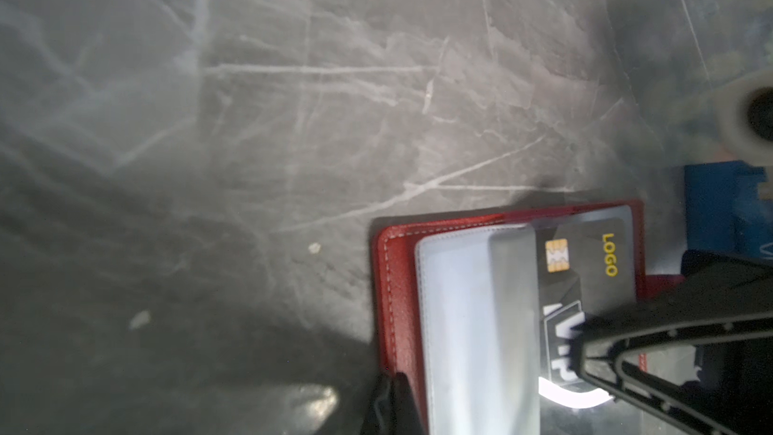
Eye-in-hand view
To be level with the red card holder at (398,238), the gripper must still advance two centimetres.
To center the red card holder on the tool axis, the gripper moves zero centimetres left and four centimetres up.
